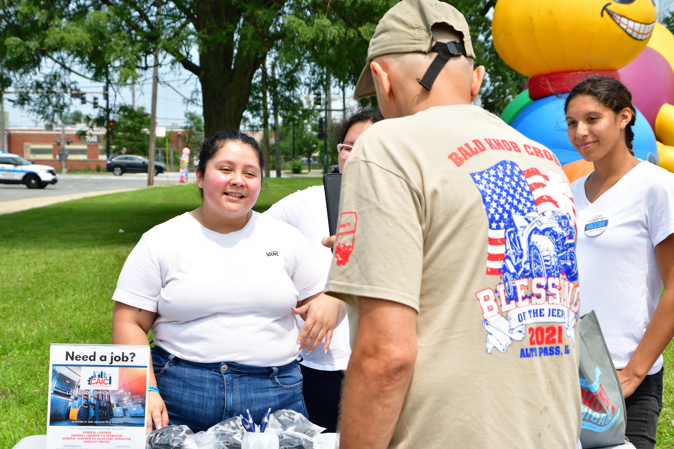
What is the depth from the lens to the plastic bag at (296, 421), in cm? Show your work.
Edge pixels: (269, 419), (325, 429)
Actual size parallel to the image plane ~ 21.4 cm
Apparent size = sqrt((325 - 269)**2 + (429 - 419)**2) = 57 px
Focal length ~ 570 px
Distance = focal length * actual size / apparent size = 570 * 21.4 / 57 = 214.0 cm
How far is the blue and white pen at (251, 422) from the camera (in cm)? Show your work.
Edge pixels: (248, 409), (253, 432)
Actual size parallel to the image plane ~ 8.3 cm
Apparent size = sqrt((253 - 248)**2 + (432 - 409)**2) = 24 px
Distance = focal length * actual size / apparent size = 570 * 8.3 / 24 = 197.1 cm
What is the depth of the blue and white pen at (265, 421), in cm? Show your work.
Edge pixels: (269, 407), (261, 432)
Actual size parallel to the image plane ~ 9.2 cm
Apparent size = sqrt((269 - 261)**2 + (432 - 407)**2) = 26 px
Distance = focal length * actual size / apparent size = 570 * 9.2 / 26 = 201.7 cm
